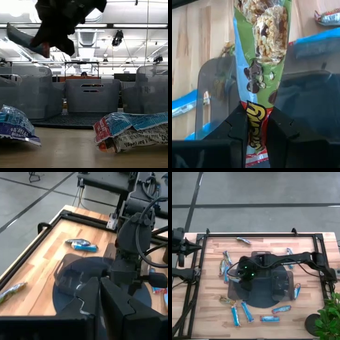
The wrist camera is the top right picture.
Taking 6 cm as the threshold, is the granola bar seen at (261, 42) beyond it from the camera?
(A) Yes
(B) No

(A)

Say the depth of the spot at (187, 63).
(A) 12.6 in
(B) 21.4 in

(A)

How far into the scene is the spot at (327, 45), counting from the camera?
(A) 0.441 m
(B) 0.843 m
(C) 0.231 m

(C)

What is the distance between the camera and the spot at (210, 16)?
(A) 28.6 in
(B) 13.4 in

(B)

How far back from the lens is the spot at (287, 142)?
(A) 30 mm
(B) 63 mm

(B)

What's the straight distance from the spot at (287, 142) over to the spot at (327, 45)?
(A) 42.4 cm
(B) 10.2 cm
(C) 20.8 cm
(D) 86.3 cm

(C)

